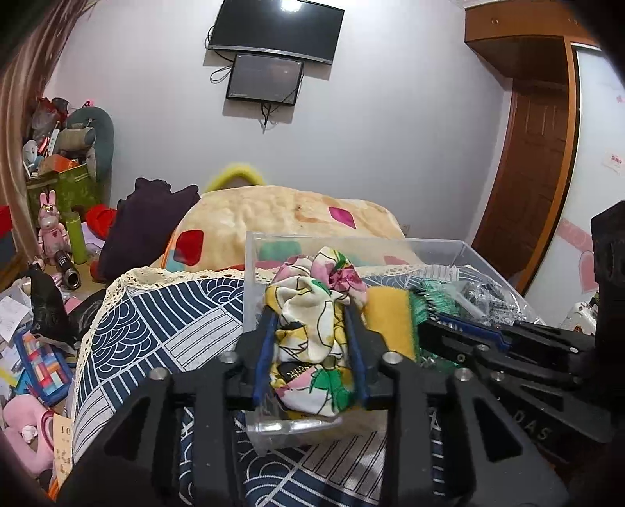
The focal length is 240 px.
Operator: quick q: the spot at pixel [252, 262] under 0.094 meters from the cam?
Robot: no
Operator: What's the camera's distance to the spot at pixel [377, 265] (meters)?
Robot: 0.242 meters
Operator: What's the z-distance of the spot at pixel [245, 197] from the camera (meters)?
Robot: 0.679 meters
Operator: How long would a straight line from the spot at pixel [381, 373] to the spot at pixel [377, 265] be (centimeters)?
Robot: 17.7 centimeters
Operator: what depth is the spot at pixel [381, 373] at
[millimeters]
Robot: 73 millimeters
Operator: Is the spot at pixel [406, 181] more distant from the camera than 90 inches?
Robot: no
